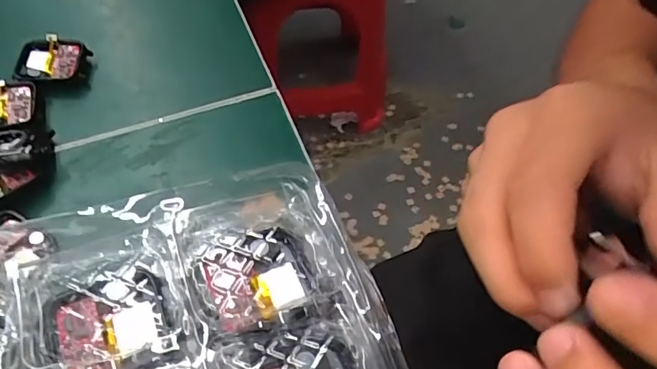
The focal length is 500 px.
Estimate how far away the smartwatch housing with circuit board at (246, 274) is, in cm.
18.0
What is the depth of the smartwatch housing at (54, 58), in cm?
32.9
